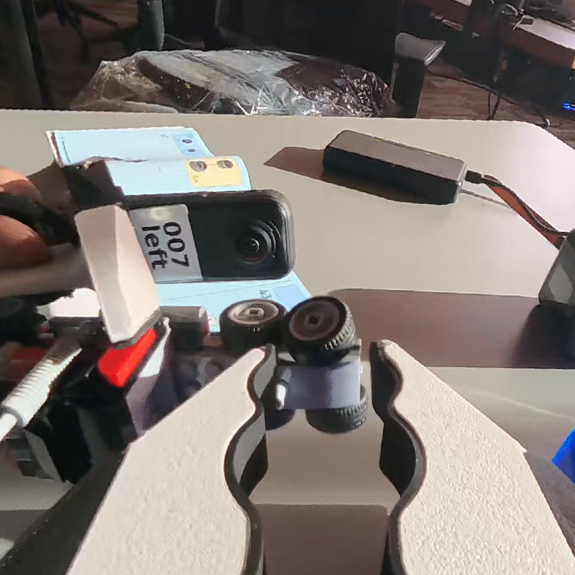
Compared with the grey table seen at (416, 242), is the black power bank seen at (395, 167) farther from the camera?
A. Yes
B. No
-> A
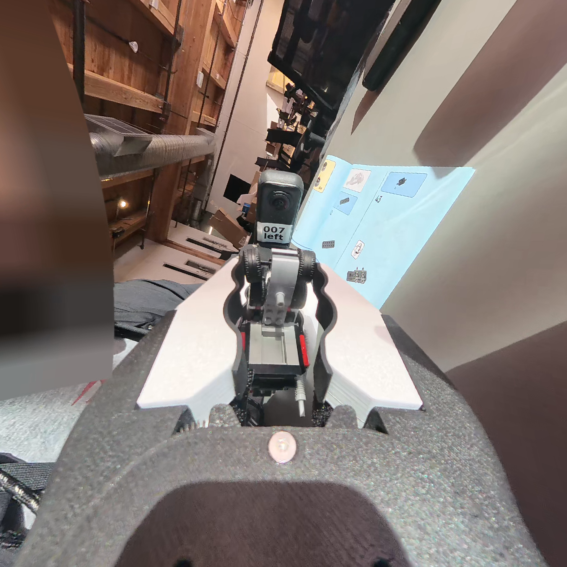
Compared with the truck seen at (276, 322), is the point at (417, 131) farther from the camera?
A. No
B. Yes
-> B
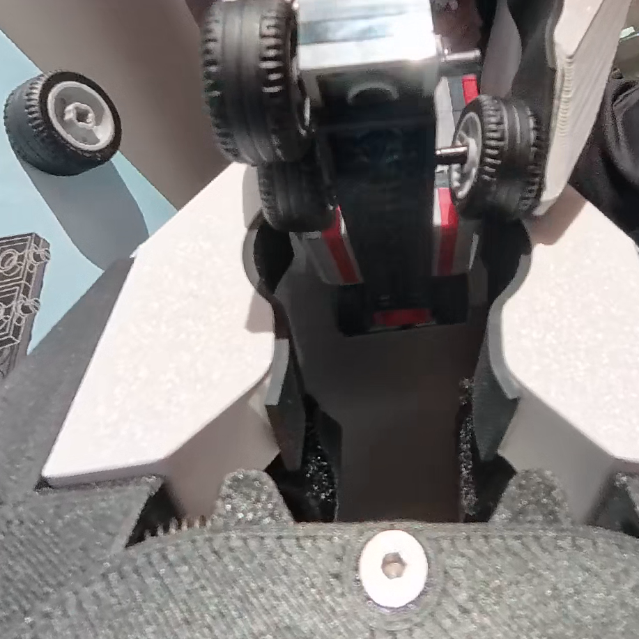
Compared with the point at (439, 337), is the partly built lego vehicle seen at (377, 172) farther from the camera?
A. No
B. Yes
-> A
